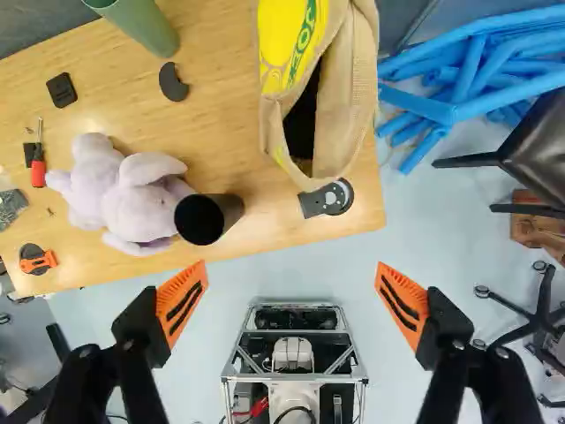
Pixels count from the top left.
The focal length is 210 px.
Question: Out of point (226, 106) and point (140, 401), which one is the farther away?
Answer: Point (226, 106).

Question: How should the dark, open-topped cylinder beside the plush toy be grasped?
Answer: It should be gripped gently around its sides, with care taken not to tip it over.

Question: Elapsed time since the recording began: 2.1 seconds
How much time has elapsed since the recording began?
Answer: The elapsed time since the recording began is 2.1 seconds.

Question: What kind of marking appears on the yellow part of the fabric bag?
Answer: The yellow part of the bag bears large green lettering.

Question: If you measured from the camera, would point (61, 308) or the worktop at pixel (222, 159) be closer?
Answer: The worktop at pixel (222, 159).

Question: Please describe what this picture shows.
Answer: The picture shows a wooden table holding a plush toy, a fabric bag, cylindrical containers and small tools, with orange gripper fingers and a metal-framed device in the foreground.

